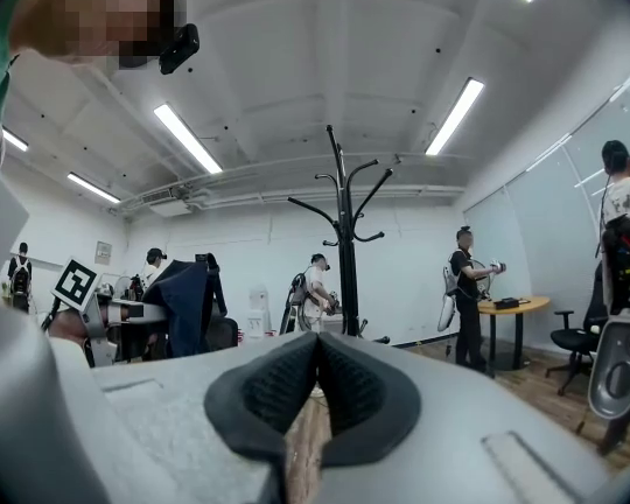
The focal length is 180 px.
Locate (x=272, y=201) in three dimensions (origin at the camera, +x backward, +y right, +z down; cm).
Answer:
(-310.1, -78.2, -92.6)

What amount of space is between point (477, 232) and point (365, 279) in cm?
228.8

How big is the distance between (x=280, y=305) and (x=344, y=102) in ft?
11.752

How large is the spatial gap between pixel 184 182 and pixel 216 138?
103.1cm

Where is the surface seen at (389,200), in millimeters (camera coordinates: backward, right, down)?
(-3327, 1506, -1050)

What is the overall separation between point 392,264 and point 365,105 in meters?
2.776

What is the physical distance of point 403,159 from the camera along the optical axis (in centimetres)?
223.4

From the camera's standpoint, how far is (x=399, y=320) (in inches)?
113.56

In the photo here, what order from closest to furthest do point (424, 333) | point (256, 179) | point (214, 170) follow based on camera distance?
point (214, 170) → point (424, 333) → point (256, 179)

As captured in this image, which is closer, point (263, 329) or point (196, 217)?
point (263, 329)

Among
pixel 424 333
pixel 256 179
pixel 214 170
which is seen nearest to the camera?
pixel 214 170

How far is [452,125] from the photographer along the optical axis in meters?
1.474

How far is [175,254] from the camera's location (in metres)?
3.497

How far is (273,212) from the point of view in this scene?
3481 mm

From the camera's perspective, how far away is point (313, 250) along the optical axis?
10.729ft

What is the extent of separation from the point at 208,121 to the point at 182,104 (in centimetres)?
50.9

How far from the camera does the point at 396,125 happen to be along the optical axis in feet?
8.436

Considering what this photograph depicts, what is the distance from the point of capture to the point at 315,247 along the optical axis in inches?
128.95

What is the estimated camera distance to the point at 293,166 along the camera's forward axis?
128.10 inches

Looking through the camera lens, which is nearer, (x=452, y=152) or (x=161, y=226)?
(x=452, y=152)

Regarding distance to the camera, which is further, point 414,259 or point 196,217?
point 196,217

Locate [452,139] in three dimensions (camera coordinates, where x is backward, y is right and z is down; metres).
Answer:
(-2.299, 2.435, -1.983)

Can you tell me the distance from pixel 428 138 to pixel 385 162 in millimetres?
1016
